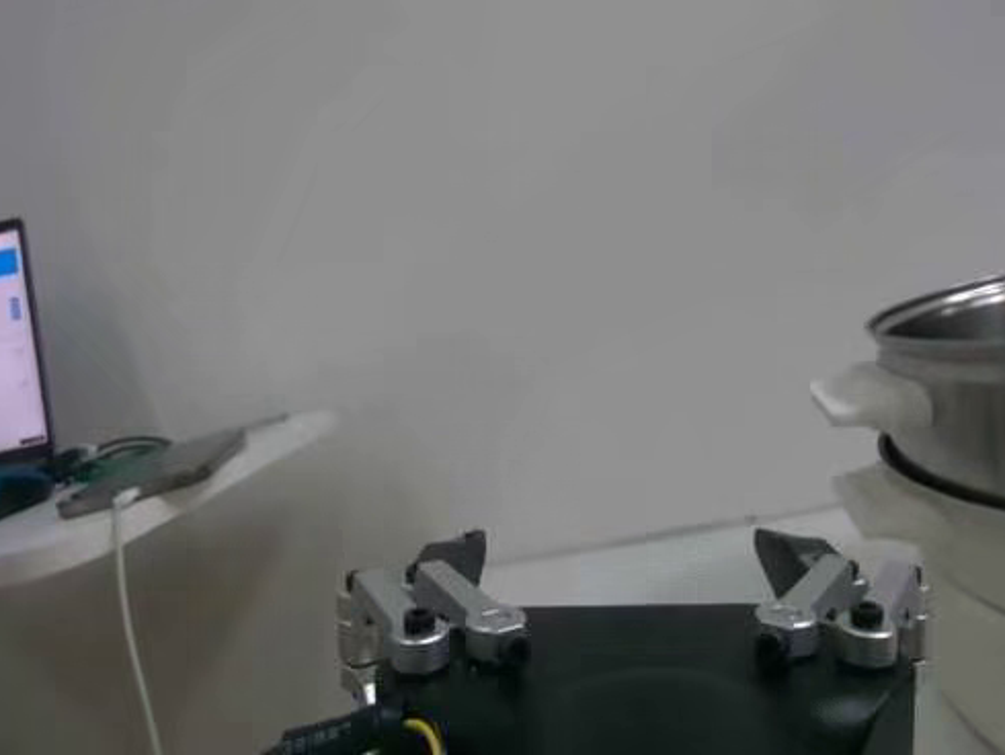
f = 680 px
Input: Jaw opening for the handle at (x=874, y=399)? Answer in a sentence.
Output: A gripper closing on the handle at (x=874, y=399) needs an opening of about 5.5 centimetres.
